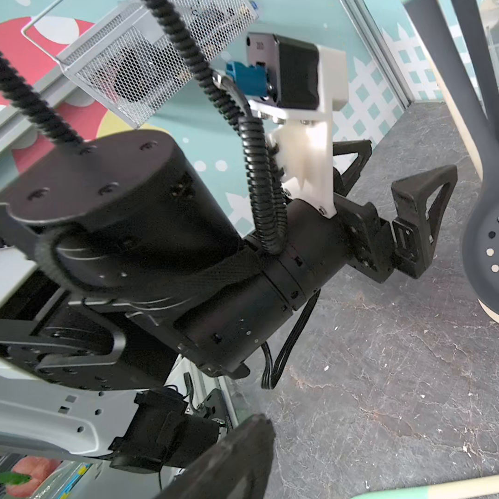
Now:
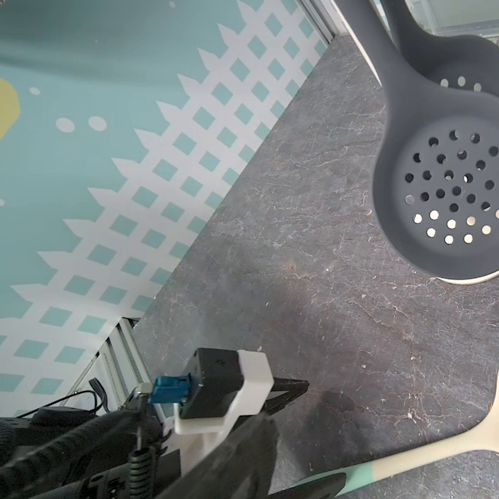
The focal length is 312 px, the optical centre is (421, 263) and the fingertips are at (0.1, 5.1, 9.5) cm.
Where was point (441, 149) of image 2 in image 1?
out of view
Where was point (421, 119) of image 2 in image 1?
out of view
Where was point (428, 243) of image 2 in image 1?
out of view
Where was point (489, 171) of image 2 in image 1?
out of view
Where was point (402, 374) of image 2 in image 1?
[459, 408]
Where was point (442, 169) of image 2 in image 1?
out of view
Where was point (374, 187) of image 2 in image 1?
[464, 239]
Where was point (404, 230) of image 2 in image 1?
[482, 276]
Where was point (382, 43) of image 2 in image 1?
[482, 129]
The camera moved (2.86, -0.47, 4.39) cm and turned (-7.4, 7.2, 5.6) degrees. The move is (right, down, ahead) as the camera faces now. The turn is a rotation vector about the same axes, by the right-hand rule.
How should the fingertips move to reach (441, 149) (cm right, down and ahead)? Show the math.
Match in image 1: out of view, so can't triangulate
Depth ~ 18.5 cm
Right of the camera ~ 1.2 cm
Down from the camera ~ -6.3 cm
From the fingertips = (right, down, depth) - fingertips = (1.2, -6.3, 18.5) - (0.1, 5.1, 9.5) = (1.1, -11.4, 9.0) cm
Would closing now pinch that exact spot? no
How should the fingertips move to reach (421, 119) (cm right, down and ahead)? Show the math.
Match in image 1: out of view, so can't triangulate
Depth ~ 17.6 cm
Right of the camera ~ 0.0 cm
Down from the camera ~ -7.5 cm
From the fingertips = (right, down, depth) - fingertips = (0.0, -7.5, 17.6) - (0.1, 5.1, 9.5) = (-0.1, -12.6, 8.1) cm
Would closing now pinch that exact spot? no
